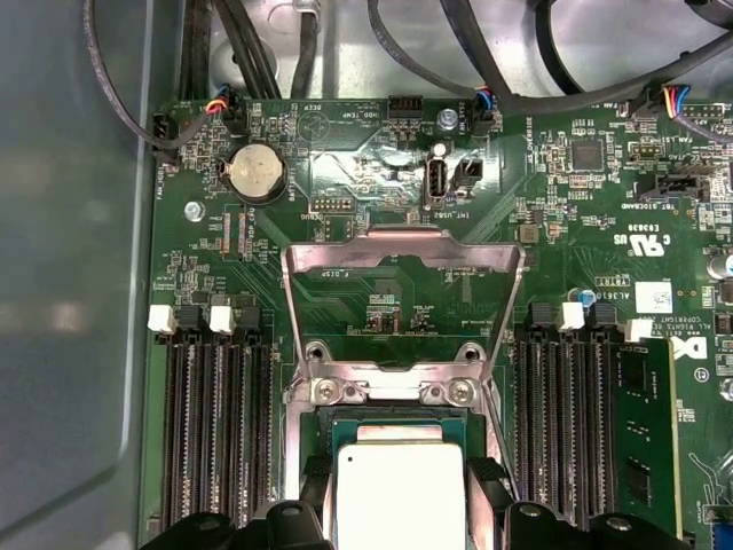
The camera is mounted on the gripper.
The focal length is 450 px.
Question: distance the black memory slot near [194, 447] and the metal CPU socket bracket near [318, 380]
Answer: 5.1 cm.

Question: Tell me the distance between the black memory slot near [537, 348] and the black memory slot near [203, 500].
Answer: 12.9 cm.

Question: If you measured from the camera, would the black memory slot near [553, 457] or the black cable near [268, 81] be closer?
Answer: The black memory slot.

